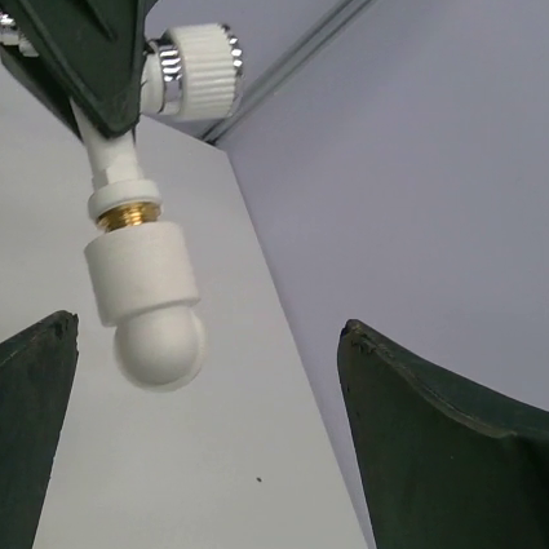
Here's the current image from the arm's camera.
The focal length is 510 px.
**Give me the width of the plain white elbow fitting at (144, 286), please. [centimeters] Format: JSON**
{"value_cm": 3.5}

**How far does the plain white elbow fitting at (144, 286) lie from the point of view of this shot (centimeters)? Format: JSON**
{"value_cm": 16.6}

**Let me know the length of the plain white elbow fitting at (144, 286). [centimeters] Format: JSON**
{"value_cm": 5.8}

